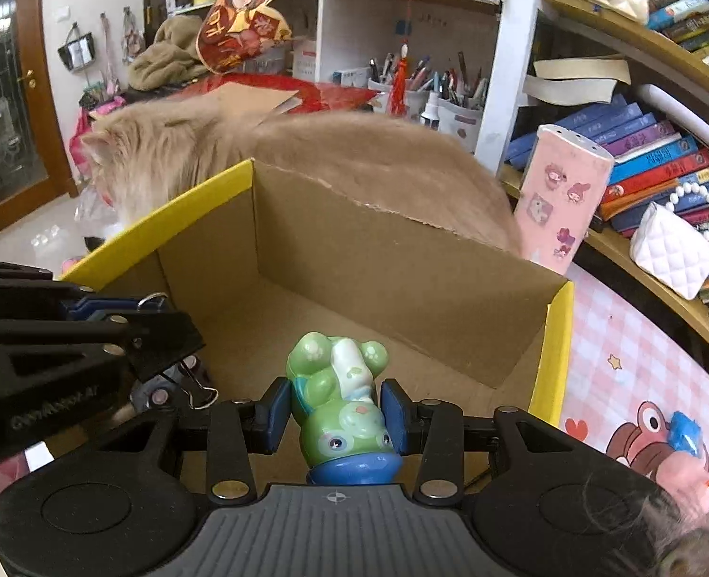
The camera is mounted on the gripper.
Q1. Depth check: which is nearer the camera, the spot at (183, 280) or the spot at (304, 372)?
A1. the spot at (304, 372)

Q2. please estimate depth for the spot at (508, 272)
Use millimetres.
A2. 194 mm

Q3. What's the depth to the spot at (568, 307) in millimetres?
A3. 159 mm

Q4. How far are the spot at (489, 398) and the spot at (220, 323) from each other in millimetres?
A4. 222 mm

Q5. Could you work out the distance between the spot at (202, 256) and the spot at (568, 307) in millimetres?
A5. 235 mm

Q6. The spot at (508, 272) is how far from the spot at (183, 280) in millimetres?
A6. 213 mm

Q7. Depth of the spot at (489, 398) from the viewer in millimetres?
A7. 247 mm

